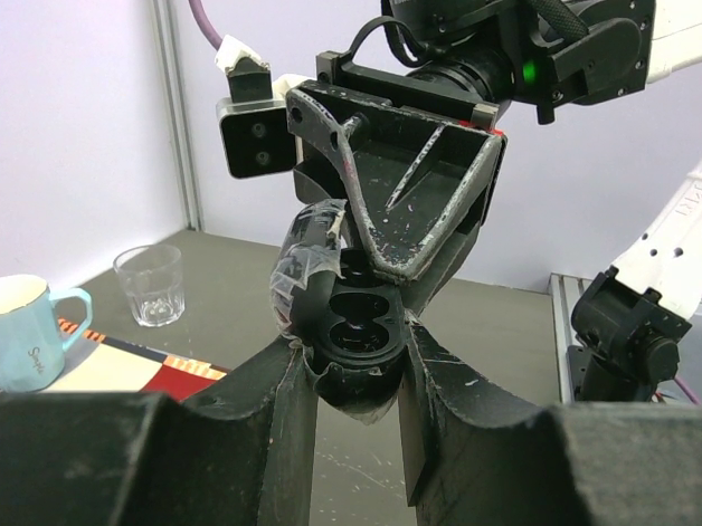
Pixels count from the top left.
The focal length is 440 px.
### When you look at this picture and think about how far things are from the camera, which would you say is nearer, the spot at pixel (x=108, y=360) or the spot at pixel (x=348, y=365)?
The spot at pixel (x=348, y=365)

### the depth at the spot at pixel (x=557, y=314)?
~63.7 centimeters

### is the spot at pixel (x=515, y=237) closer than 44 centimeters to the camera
No

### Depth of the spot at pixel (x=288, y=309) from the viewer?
~11.2 centimeters

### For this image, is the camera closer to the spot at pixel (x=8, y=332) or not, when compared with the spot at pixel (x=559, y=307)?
Yes

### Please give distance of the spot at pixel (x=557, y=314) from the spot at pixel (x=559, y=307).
~2.1 centimeters

